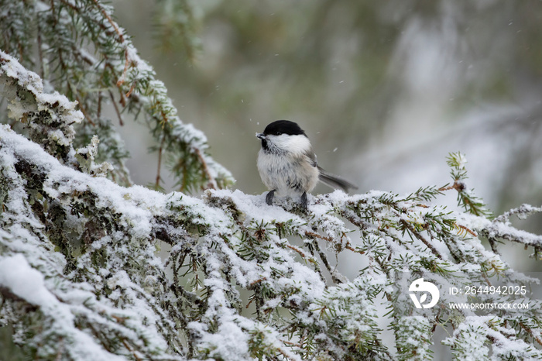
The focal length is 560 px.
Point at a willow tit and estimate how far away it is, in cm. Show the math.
Location: (291, 163)
Endpoints: (262, 133), (345, 191)
Apparent size = sqrt((345 - 262)^2 + (191 - 133)^2) = 101 px
Physical size ≈ 8.0 cm
Distance = focal length * physical size / apparent size = 560 * 8.0 / 101 = 44.4 cm
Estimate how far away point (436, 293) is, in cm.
27.5
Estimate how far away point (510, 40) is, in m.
0.603
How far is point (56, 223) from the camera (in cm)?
26.9
